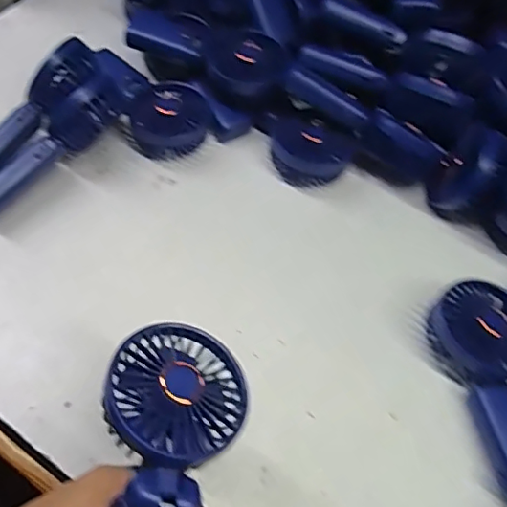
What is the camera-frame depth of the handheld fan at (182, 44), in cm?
59.1
